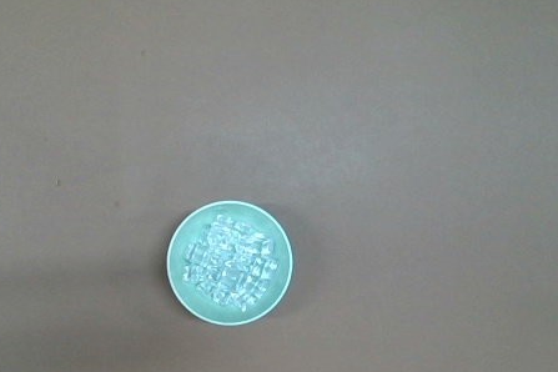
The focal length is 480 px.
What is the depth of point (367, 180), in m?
0.562
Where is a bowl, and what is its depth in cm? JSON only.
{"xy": [229, 261], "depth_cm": 54.9}
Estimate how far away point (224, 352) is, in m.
0.584
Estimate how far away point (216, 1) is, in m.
0.538
